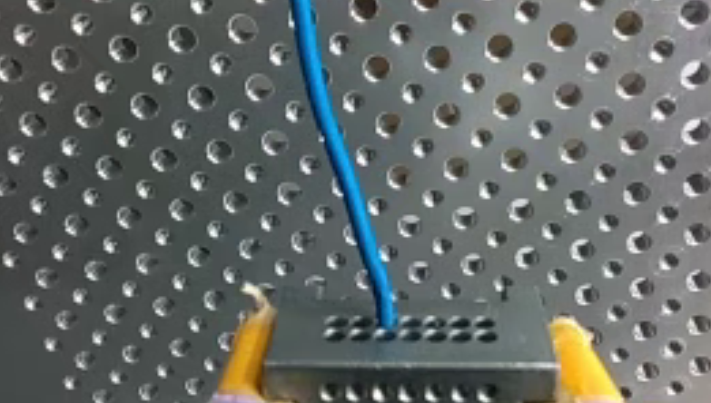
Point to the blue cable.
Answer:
(347,159)

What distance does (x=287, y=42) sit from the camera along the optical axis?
268 mm

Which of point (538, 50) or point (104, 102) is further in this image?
point (104, 102)

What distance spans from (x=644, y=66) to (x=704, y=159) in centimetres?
4.1

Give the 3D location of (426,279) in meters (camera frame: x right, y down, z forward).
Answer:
(0.027, 0.029, 0.306)

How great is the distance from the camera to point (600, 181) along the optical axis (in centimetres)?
28.1

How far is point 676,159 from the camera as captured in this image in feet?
0.901

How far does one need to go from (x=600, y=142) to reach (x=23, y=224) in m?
0.210

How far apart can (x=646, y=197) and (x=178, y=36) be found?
0.551 feet

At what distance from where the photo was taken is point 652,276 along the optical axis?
297mm

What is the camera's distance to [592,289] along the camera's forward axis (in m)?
0.305

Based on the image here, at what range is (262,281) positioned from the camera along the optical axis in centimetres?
31.3

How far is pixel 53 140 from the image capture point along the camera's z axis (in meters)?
0.291

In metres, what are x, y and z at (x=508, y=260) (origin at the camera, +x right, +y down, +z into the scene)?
(0.056, 0.022, 0.299)

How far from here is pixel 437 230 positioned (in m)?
0.296

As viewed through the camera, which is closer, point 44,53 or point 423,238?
point 44,53

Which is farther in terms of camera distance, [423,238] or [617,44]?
[423,238]

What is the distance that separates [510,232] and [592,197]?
3.1cm

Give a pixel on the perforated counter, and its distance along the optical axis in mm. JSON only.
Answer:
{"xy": [704, 145], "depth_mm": 271}

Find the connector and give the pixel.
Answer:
(407, 368)
